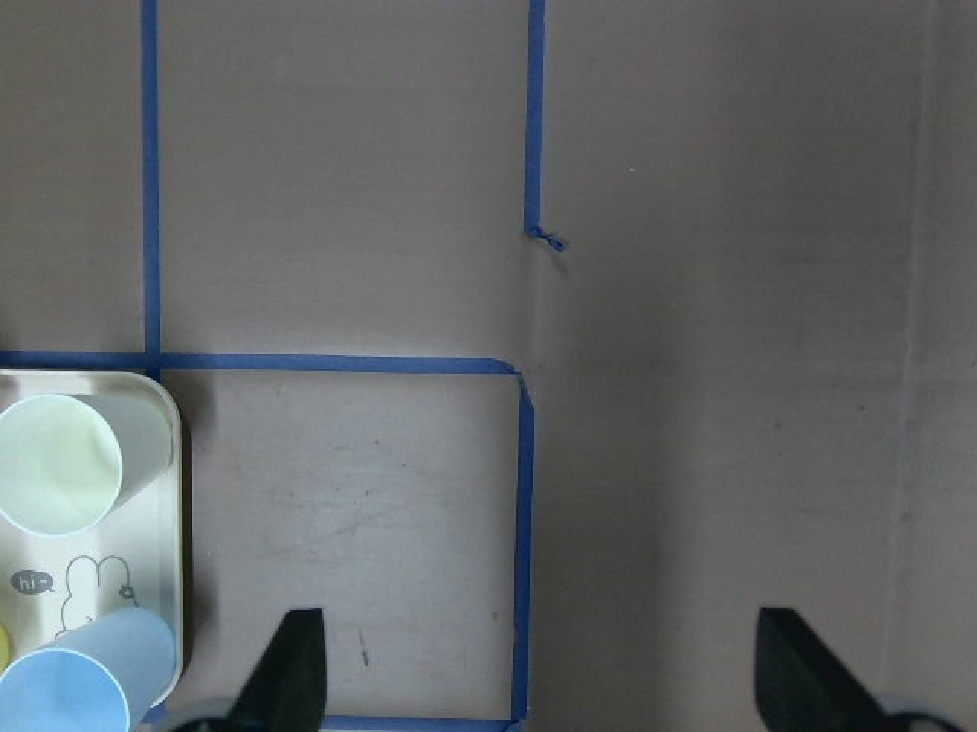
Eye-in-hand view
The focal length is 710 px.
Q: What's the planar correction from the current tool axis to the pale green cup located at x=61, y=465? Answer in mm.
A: 290 mm left, then 37 mm down.
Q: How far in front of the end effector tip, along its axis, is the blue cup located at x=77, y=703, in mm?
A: 253 mm.
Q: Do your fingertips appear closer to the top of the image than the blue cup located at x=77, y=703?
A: Yes.
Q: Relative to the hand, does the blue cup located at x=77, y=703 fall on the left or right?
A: Left.
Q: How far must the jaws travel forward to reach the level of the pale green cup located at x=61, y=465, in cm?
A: 28.7 cm.
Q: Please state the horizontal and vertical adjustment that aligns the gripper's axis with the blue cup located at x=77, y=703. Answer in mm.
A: 270 mm left, then 179 mm down.
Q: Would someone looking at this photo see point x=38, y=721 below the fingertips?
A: Yes.
